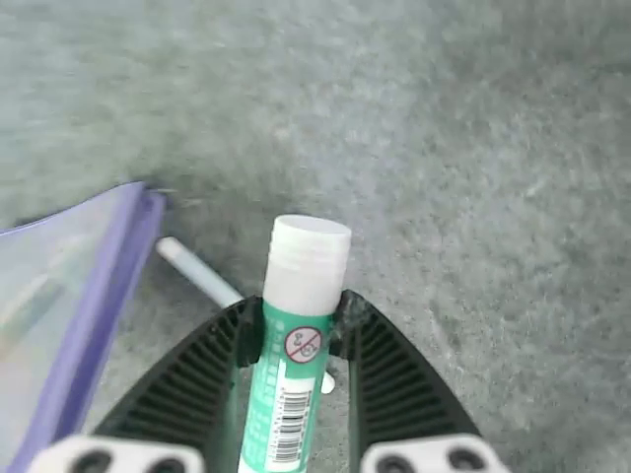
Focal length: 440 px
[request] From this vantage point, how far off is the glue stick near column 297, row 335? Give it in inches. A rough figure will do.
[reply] Looks like 5 inches.
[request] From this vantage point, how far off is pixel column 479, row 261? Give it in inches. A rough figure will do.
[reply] Looks like 10 inches.
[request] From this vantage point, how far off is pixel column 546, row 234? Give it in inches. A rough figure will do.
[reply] Looks like 10 inches.
